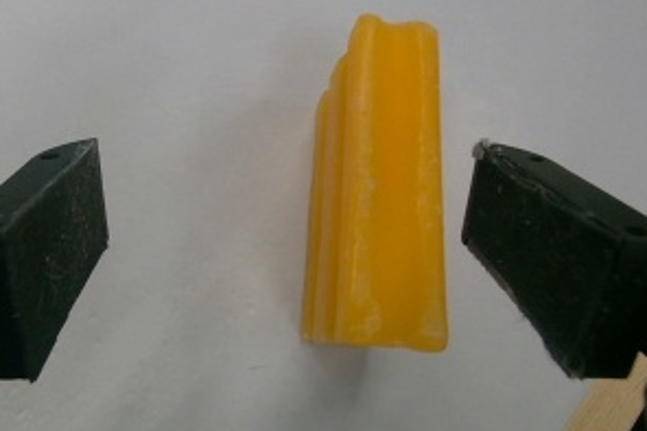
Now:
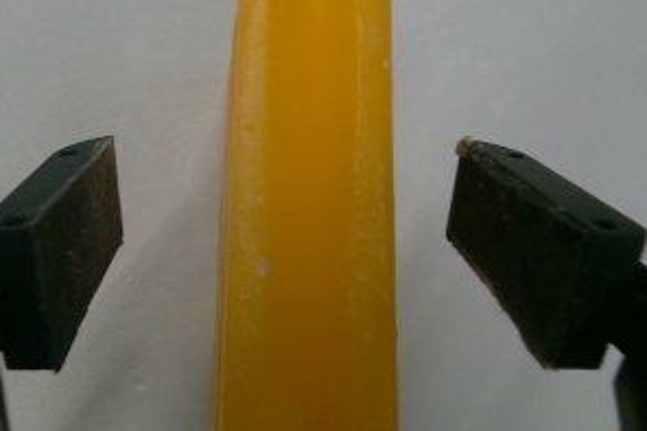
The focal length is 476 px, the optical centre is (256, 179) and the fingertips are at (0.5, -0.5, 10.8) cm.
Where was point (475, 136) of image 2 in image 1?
[493, 139]
